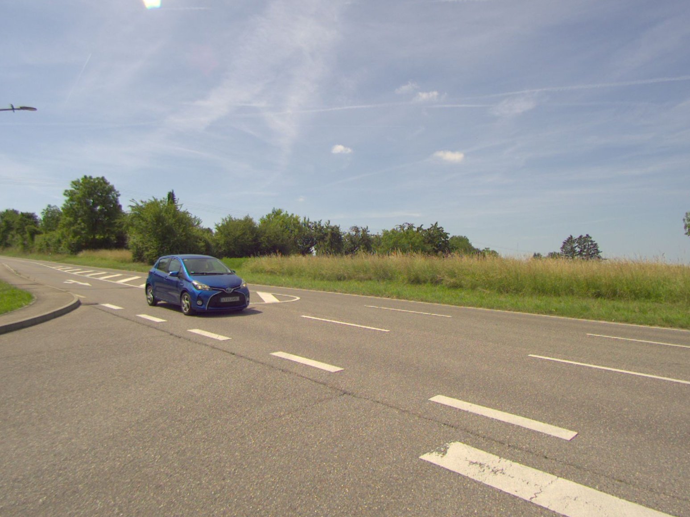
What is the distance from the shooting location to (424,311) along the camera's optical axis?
11722 mm

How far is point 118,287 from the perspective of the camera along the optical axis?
56.9ft

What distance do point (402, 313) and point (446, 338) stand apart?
3.10 metres

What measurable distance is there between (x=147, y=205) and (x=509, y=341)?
35.1m

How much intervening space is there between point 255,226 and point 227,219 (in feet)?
12.4

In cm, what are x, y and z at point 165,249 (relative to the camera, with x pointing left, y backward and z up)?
(1539, -3690, 74)

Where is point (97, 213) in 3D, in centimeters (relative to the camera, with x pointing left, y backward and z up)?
(3722, -6415, 646)

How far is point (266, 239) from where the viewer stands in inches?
1765

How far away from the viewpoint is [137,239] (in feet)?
134

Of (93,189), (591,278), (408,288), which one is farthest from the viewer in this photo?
(93,189)

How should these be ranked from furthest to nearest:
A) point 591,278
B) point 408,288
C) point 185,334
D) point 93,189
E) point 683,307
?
point 93,189
point 408,288
point 591,278
point 683,307
point 185,334

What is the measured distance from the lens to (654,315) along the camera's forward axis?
38.3 feet

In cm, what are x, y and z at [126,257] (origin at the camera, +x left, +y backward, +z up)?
(2297, -4513, 7)

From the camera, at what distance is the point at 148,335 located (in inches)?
310

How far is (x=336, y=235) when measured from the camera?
55536 mm

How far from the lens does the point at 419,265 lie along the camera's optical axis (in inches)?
781

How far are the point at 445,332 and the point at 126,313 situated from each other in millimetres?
7822

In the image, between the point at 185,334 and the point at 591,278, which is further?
the point at 591,278

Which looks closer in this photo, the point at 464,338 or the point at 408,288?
the point at 464,338

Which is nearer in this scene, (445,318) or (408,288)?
(445,318)

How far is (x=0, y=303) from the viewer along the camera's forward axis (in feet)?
33.8

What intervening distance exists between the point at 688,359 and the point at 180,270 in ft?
36.2

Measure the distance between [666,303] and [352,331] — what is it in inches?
372
